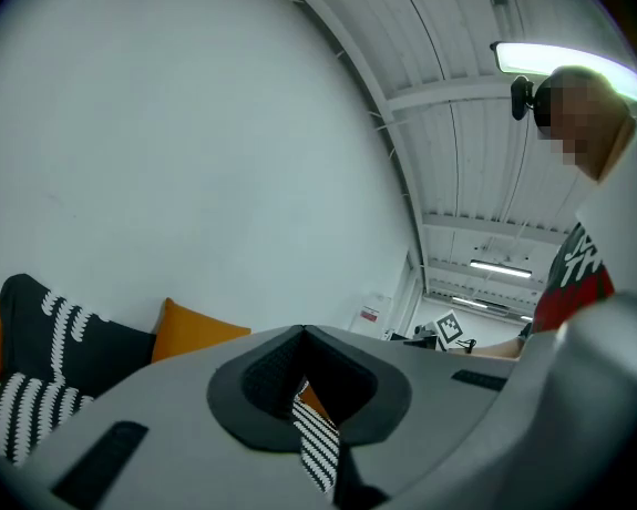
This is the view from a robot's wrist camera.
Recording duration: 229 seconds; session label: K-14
### Work out how far pixel (199,208) is from the camera's viewpoint. (Unit: centimeters)
Pixel (199,208) has a depth from the camera of 47.1 cm.

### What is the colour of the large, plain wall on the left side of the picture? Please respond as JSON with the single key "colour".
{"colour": "white"}

### Check whether the distance from the camera to the cushion at (191,333) exceeds 100 cm. Return a boolean.
false

### What is the direct line distance between the cushion at (191,333) and pixel (379,326)? (Unit: centimeters)
A string stretched from the cushion at (191,333) to pixel (379,326) would measure 124.4 cm.

### Report the depth value at pixel (276,292). (Unit: centimeters)
From where the picture was taken, pixel (276,292) is about 77.5 cm away.

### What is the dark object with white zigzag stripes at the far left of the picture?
It is a cushion.

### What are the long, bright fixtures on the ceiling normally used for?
They are normally used to illuminate the room.

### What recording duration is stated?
The stated recording duration is 229 seconds.

